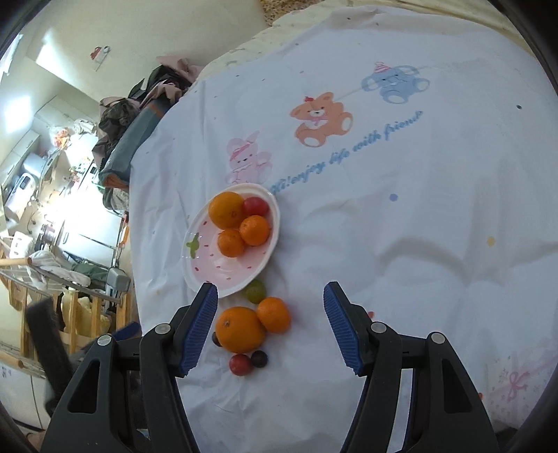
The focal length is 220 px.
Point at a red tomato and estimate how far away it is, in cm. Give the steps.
Pixel: (256, 206)
Edges: (243, 205), (269, 207)
Apparent size = sqrt((269 - 243)**2 + (207 - 205)**2) = 26 px
Actual size ~ 3.9 cm
Distance from the camera = focal length * actual size / apparent size = 220 * 3.9 / 26 = 33.0 cm
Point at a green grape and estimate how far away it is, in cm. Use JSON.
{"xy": [255, 291], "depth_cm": 27.2}
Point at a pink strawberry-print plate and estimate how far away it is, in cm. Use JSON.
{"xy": [209, 268], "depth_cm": 34.9}
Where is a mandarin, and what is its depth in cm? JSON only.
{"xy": [274, 314], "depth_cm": 22.7}
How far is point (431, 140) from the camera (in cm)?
20.1
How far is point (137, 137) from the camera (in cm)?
59.6
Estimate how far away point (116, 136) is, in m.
0.687
